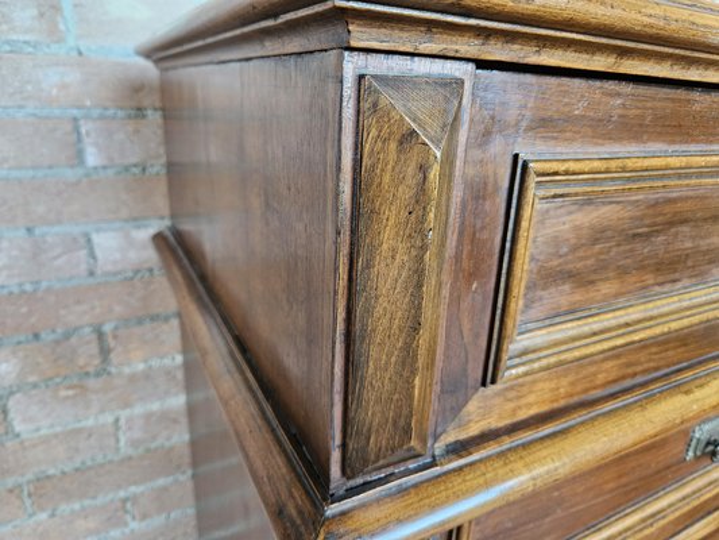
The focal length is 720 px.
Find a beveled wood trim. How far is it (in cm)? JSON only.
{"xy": [347, 215], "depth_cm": 30.1}
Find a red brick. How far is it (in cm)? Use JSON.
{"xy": [93, 397], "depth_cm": 76.1}
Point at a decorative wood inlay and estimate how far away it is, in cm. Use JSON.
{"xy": [398, 265], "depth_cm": 31.7}
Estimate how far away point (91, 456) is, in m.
0.79
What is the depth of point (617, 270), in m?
0.40
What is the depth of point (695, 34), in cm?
33.5
